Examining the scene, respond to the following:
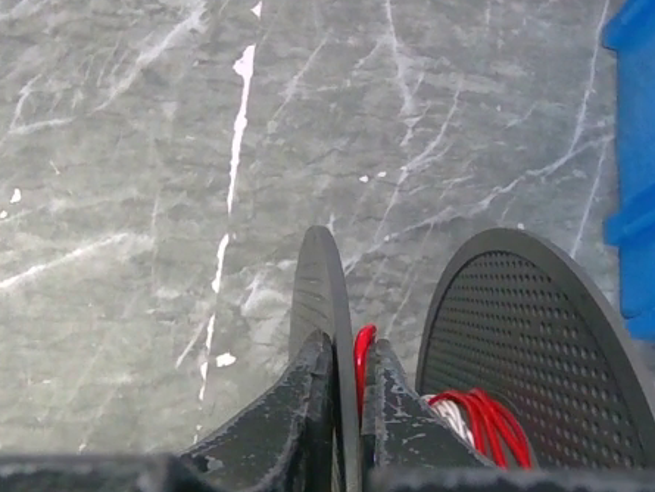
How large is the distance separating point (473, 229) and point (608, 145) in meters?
0.111

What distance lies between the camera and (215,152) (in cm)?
34.5

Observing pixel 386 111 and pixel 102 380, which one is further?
pixel 386 111

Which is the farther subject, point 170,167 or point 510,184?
point 510,184

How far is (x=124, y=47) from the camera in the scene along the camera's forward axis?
1.169ft

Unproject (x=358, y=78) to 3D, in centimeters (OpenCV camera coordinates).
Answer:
(1.9, -9.6, 37.1)

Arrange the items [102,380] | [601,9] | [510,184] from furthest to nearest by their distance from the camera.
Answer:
[601,9] > [510,184] > [102,380]

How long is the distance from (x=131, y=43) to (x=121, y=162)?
70mm

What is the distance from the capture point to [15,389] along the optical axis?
0.971ft

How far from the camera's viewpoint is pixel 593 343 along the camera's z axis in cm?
15.4

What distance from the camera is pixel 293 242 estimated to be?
1.101 feet

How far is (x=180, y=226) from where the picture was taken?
1.082 ft

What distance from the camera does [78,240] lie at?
0.320 m

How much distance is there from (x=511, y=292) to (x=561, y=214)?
187 mm

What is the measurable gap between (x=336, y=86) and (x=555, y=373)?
0.242 meters

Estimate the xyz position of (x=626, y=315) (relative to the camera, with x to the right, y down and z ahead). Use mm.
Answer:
(168, 39, 341)

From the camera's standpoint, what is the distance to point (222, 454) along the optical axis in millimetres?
82

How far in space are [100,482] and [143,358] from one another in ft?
0.937

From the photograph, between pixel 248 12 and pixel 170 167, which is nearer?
pixel 170 167

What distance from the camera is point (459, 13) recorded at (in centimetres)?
39.6

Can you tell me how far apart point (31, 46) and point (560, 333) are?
310 millimetres

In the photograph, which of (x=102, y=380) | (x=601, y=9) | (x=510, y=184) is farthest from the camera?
(x=601, y=9)

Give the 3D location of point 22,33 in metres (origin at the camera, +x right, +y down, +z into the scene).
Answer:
(-0.158, -0.111, 0.351)
